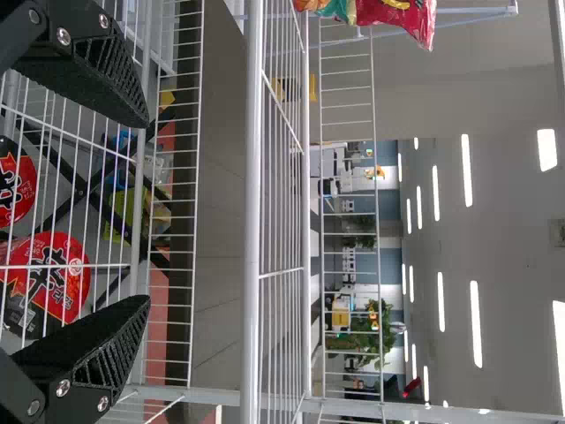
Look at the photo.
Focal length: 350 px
What's the range from the camera to point x=437, y=55? Tell me briefly. -> Close to 1.48 meters.
camera to point x=441, y=107 distance pls
Tell me briefly. -> 1.72 meters or so.
Quick one: depth of point x=418, y=112? Tell me briefly. -> Point x=418, y=112 sits about 1.77 meters away.
Distance of point x=403, y=110 relative to point x=418, y=112? Tell me briefly. -> Approximately 0.08 meters.
What distance is point x=452, y=109 from the camera at? Tell me briefly. -> Maybe 1.75 meters.
depth of point x=393, y=108
Tell me briefly. -> It's roughly 1.73 meters from the lens.
Give the 3D distance separating point x=441, y=107 and point x=393, y=108. Tell me briefly. -> That's roughly 0.24 meters.
